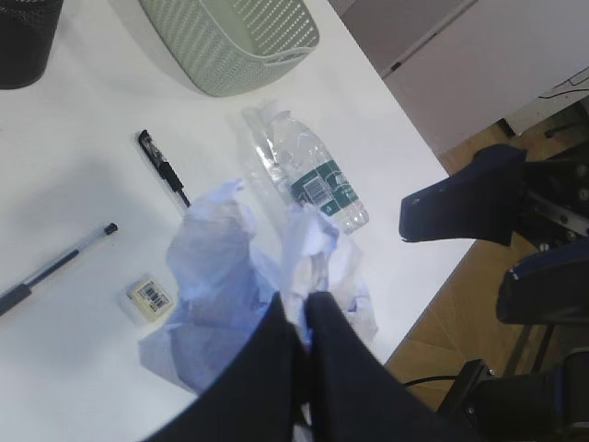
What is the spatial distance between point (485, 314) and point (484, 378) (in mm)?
1432

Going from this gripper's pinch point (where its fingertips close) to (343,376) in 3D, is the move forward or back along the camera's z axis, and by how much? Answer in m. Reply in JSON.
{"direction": "back", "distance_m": 0.042}

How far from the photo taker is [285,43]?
22.01 inches

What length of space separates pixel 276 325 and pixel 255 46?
0.542 meters

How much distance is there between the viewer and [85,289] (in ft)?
1.169

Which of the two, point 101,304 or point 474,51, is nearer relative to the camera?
point 101,304

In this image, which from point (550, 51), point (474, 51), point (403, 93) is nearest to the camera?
point (550, 51)

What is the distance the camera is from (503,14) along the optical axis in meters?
1.322

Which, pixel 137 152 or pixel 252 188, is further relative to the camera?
pixel 252 188

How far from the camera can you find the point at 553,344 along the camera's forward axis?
200.9 centimetres

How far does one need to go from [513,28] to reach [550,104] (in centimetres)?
138.2

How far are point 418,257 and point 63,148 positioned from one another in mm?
444

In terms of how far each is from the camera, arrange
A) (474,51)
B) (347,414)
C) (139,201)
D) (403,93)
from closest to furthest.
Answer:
(347,414) → (139,201) → (474,51) → (403,93)

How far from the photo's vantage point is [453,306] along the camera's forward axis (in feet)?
5.761

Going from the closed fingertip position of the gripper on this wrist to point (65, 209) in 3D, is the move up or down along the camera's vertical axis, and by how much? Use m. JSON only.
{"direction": "up", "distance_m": 0.029}

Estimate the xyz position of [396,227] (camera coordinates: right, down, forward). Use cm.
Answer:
(13.6, 3.0, 61.2)

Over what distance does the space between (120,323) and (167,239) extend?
8.4 centimetres

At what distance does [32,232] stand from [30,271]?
3.1cm

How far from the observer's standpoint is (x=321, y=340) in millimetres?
92

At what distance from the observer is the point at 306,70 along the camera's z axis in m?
0.634

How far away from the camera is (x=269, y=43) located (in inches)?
22.61

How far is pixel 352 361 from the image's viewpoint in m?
0.084

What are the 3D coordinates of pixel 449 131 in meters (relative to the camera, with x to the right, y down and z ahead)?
(0.548, -0.264, 1.613)

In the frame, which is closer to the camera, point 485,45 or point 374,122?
point 374,122

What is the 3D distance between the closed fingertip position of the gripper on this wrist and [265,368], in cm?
4.0

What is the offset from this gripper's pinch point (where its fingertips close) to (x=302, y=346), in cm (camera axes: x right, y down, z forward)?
(-0.1, -0.1, -2.2)

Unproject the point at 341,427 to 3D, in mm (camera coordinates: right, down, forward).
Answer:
(7, 31, 64)
